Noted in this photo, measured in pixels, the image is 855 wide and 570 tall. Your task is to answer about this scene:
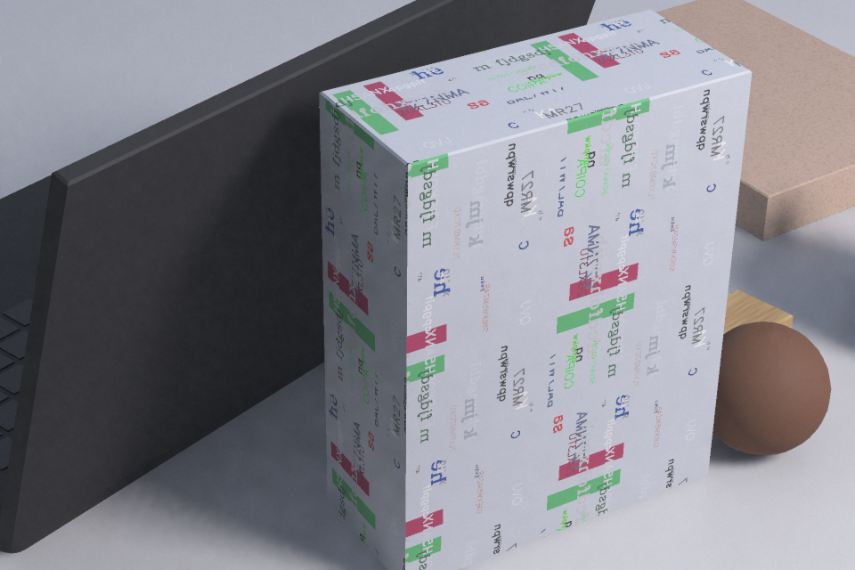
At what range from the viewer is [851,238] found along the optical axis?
1002 millimetres

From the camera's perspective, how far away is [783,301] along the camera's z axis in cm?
95.1

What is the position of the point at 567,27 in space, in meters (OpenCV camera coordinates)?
(0.062, -0.115, 0.878)

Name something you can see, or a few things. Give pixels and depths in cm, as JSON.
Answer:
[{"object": "ball", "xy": [769, 389], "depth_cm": 81.1}]

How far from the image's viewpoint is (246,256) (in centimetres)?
77.7

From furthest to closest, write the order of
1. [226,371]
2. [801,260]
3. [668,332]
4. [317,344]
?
[801,260]
[317,344]
[226,371]
[668,332]

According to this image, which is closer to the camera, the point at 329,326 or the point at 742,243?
the point at 329,326

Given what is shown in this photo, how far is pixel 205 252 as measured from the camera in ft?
2.457

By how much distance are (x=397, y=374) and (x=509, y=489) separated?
83 mm

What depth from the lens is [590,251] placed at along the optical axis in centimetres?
73.5

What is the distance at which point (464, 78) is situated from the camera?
72.5cm

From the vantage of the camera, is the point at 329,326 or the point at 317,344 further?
the point at 317,344

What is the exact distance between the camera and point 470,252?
70.3 cm

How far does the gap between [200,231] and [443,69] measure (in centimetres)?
10.9

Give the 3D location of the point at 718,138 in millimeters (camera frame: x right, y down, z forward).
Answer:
(109, -55, 741)

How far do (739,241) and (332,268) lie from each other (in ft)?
1.038

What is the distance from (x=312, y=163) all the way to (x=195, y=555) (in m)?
0.163

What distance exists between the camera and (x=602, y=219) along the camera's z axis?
2.395 ft
